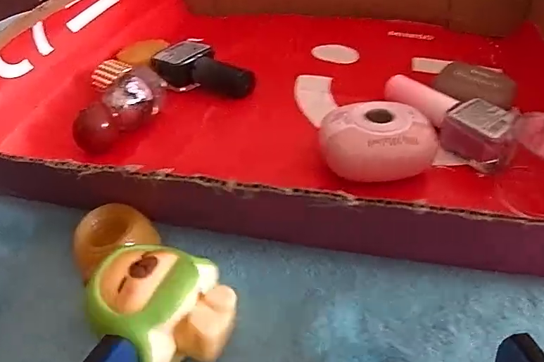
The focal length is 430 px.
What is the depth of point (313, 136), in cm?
21.5
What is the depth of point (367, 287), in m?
0.15
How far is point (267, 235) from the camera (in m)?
0.17
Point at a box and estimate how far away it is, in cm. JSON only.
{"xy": [316, 212], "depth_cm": 13.8}
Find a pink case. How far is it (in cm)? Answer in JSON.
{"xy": [376, 142], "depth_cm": 17.5}
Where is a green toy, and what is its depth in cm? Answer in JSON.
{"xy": [147, 289], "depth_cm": 11.5}
